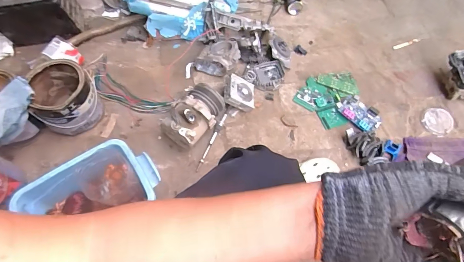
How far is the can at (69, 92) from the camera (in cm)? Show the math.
Edges: (29, 106), (103, 106)
Real span ~ 20.4 cm
Span in the image = 103 - 29 = 74 px
Focal length ~ 300 px
Distance from the camera = focal length * real span / span in the image = 300 * 20.4 / 74 = 82.7 cm
